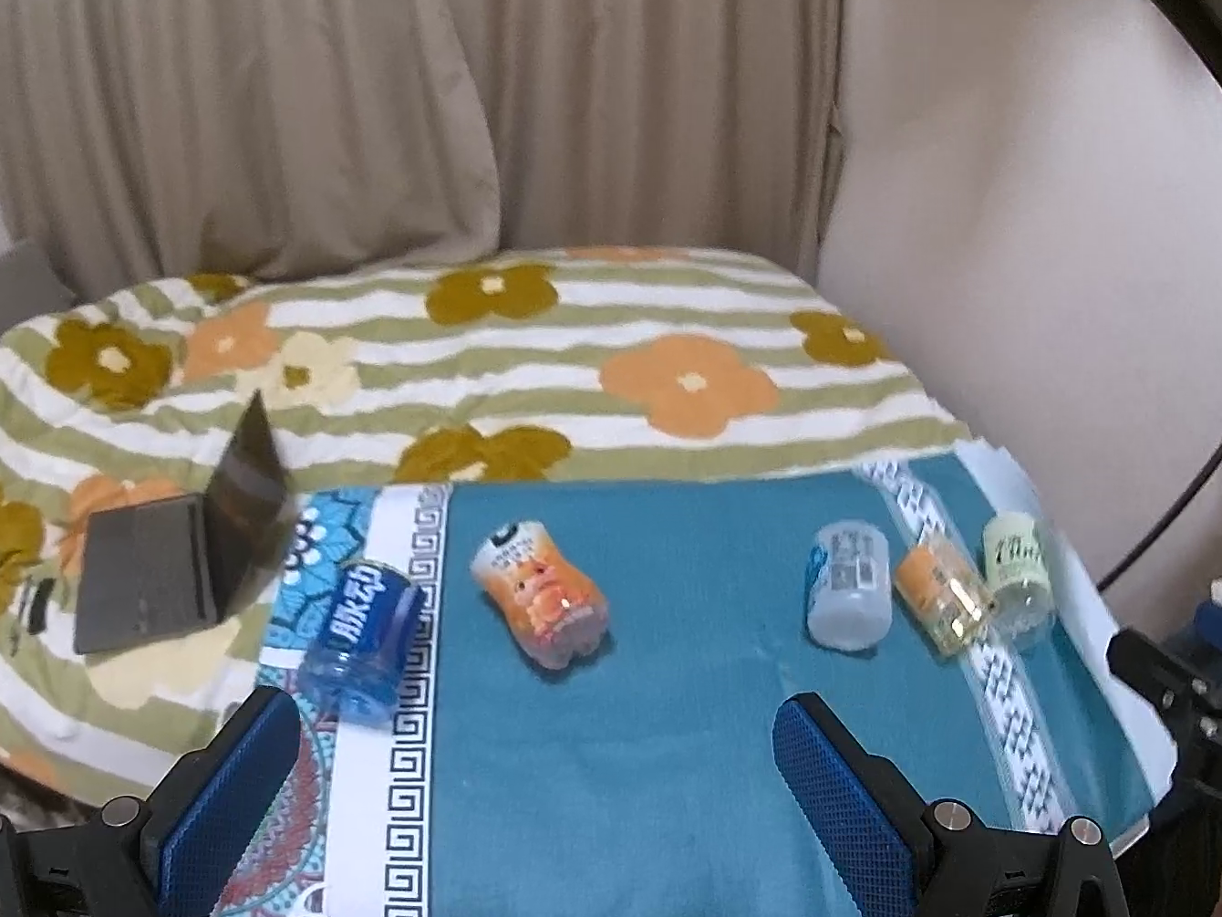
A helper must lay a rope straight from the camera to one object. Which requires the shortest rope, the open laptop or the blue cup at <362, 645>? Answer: the blue cup
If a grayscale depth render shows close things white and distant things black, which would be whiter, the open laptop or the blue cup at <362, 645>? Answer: the blue cup
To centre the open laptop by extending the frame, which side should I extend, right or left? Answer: left
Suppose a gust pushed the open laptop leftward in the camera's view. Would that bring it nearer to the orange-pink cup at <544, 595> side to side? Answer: no
